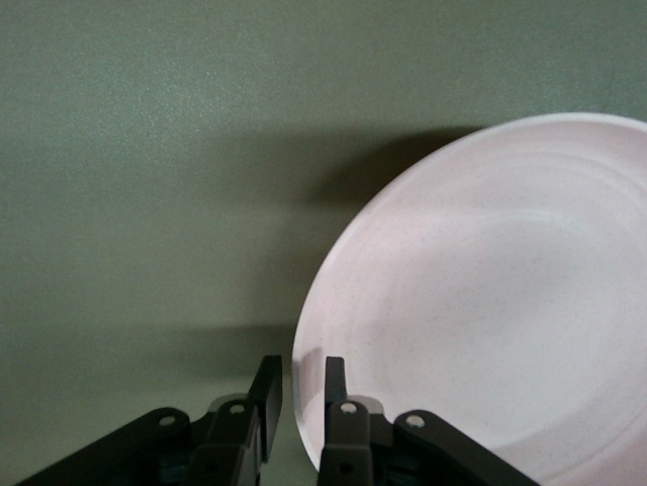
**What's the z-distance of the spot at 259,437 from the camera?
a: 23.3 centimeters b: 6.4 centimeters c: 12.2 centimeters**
c

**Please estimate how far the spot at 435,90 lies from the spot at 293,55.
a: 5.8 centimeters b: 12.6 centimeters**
a

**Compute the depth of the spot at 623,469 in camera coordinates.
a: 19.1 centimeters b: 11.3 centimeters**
a

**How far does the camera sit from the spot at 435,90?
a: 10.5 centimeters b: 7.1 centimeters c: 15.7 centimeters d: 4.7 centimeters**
c

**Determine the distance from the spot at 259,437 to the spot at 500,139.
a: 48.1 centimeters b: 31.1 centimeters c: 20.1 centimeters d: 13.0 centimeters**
d

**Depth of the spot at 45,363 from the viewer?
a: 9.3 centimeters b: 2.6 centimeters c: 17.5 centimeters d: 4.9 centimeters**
c

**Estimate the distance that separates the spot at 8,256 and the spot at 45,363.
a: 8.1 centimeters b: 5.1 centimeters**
b

